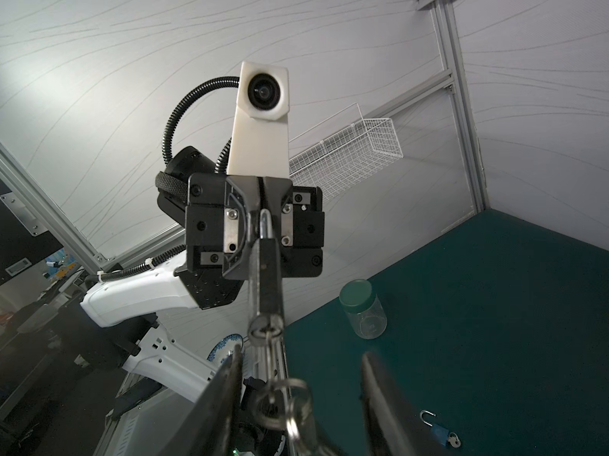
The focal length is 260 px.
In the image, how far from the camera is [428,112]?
0.699 m

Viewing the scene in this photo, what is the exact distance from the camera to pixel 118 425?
0.765 meters

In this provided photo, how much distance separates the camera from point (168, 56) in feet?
1.801

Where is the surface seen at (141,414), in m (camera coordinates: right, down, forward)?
(-0.472, 0.505, 0.759)

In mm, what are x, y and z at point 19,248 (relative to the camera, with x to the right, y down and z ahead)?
(-696, 46, 627)

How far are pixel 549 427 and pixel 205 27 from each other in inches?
35.07

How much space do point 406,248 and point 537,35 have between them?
53.7cm

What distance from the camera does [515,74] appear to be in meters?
0.542

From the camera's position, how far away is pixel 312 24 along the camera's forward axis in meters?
0.581

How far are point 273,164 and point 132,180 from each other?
57.8 centimetres

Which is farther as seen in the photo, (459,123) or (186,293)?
(459,123)

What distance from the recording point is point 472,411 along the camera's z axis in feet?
1.427

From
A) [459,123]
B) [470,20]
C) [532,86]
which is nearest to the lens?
[532,86]

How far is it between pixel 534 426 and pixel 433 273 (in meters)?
0.347

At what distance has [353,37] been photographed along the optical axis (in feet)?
1.987

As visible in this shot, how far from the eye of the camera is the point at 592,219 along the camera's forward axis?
54.7cm

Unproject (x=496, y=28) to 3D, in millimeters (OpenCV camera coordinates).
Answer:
(397, -389, 532)

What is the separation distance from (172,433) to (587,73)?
1.105 metres

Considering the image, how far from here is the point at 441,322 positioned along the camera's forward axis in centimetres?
57.9

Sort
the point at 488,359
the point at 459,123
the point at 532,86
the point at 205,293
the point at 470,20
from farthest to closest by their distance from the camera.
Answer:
1. the point at 459,123
2. the point at 470,20
3. the point at 532,86
4. the point at 488,359
5. the point at 205,293

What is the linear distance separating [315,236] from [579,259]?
66.6cm

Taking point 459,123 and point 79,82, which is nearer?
point 79,82
